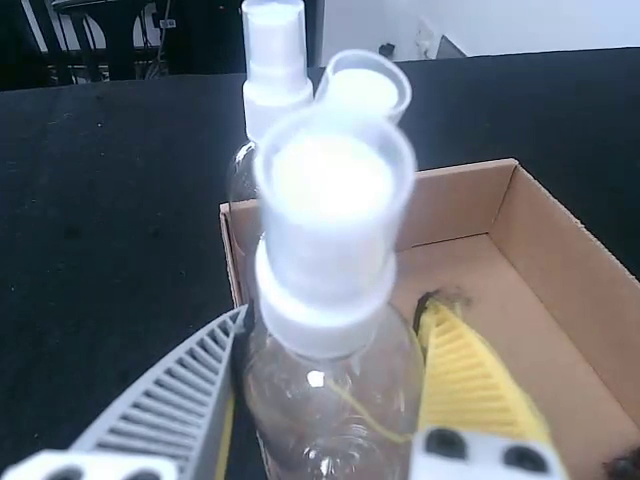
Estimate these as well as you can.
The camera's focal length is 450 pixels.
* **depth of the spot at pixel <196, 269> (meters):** 0.257
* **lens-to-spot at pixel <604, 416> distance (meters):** 0.204
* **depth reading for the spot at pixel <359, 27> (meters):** 1.853
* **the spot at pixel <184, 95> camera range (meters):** 0.397
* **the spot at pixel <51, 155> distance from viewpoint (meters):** 0.330
